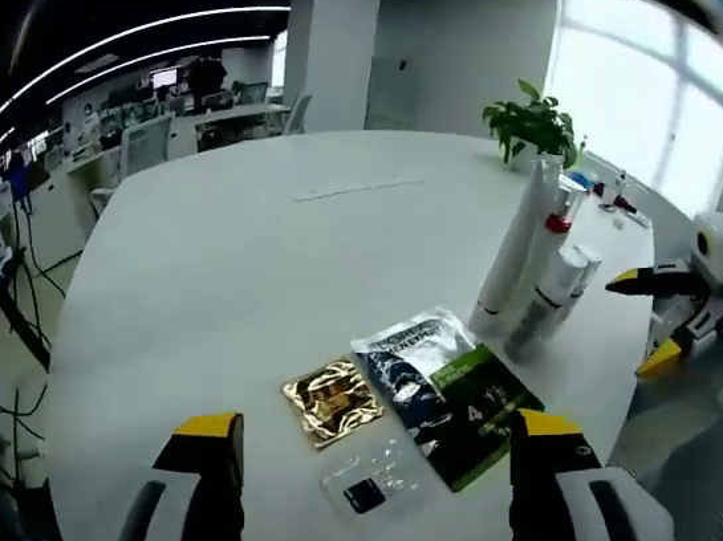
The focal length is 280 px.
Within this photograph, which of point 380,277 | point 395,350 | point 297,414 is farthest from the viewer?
point 380,277

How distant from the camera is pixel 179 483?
0.130 meters

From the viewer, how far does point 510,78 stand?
188.3 cm

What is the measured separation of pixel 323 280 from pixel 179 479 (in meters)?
0.255

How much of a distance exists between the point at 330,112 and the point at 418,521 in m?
3.220

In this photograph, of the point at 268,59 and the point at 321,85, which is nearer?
the point at 321,85

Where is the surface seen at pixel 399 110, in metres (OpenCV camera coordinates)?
(0.447, -1.996, 3.069)

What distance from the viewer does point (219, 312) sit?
269 mm

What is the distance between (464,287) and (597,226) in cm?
66.5

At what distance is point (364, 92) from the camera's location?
2.721m

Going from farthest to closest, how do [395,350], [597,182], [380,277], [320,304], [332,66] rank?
[332,66]
[597,182]
[380,277]
[320,304]
[395,350]

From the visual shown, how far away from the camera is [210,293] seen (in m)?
0.290

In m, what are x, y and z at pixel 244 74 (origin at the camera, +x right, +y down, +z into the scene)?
(-2.208, -3.659, 3.954)

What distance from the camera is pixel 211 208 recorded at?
1.503 feet

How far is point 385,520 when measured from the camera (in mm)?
132

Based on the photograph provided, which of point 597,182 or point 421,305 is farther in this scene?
point 597,182

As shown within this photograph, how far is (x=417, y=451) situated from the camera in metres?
0.175

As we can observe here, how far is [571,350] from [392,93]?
3.651 meters

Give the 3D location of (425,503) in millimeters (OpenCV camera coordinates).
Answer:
(42, 161, 142)

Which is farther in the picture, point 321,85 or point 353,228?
point 321,85

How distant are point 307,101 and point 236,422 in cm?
209.0

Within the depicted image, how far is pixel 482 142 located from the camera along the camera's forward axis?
1.334 meters

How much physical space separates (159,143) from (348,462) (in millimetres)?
1919
